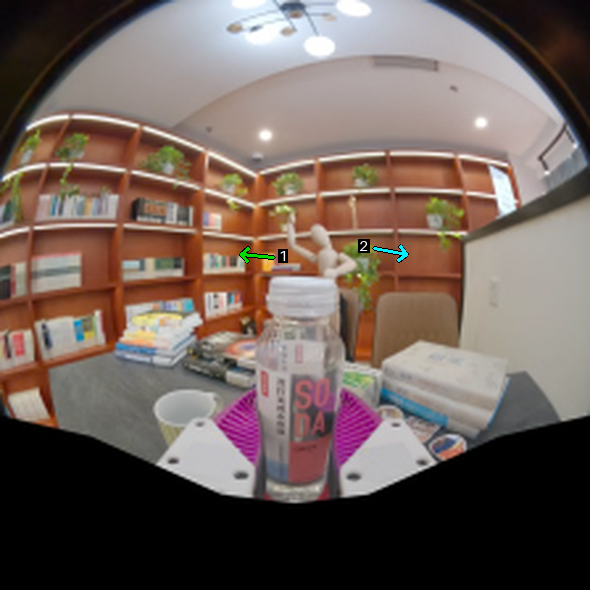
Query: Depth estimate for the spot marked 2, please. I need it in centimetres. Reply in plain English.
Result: 201 cm.
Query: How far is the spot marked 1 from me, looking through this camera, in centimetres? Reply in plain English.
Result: I'd say 255 cm.
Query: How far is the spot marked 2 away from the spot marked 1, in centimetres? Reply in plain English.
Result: Just about 178 cm.
